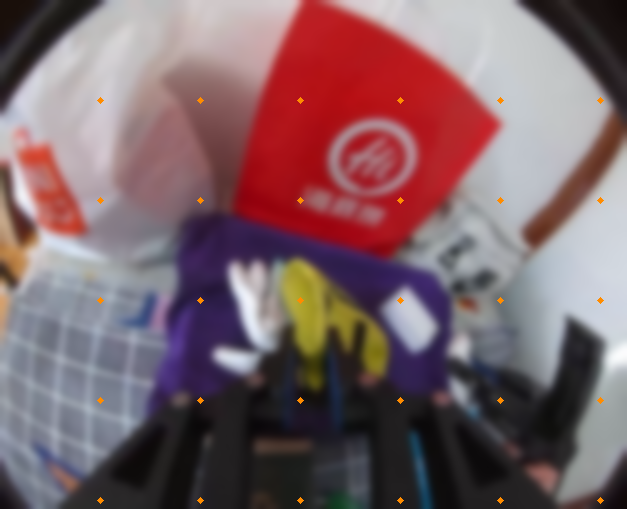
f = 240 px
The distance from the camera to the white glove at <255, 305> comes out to 0.190 m.
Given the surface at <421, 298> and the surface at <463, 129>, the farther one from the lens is the surface at <421, 298>.
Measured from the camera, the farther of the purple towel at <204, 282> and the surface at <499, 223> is the surface at <499, 223>.
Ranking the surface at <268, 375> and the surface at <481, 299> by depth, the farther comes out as the surface at <481, 299>.
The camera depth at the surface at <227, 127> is 0.246 m.
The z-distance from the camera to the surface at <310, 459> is 0.133 m.
